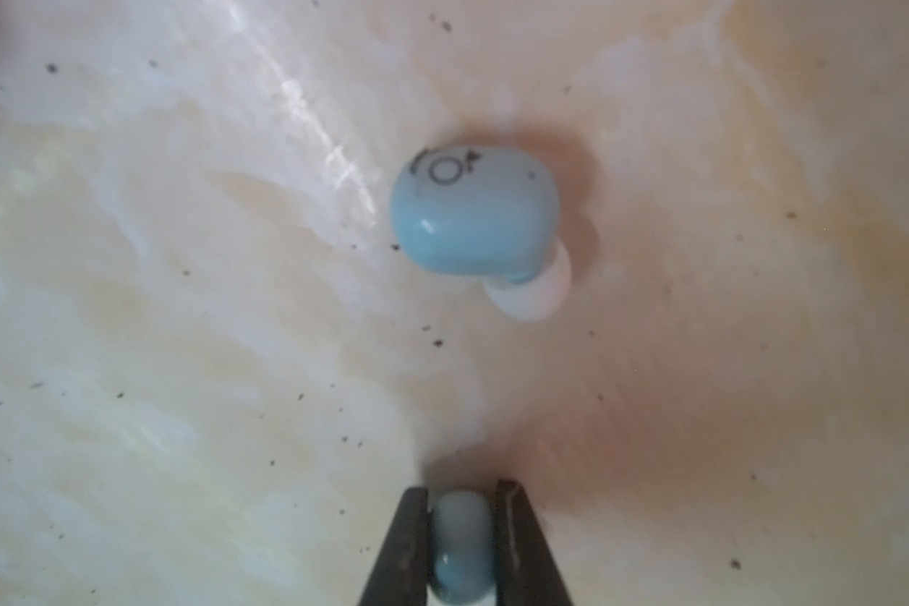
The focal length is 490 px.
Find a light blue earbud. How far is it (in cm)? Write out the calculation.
Position in the image: (475, 201)
Edges: (461, 275), (526, 153)
Span in the image = √((526 - 461)² + (275 - 153)²) = 138 px
True span ≈ 1.6 cm
Distance = focal length · true span / span in the image = 490 · 1.6 / 138 = 5.7 cm
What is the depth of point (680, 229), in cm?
7.0
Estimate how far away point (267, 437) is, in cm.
9.8
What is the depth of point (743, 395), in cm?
8.2
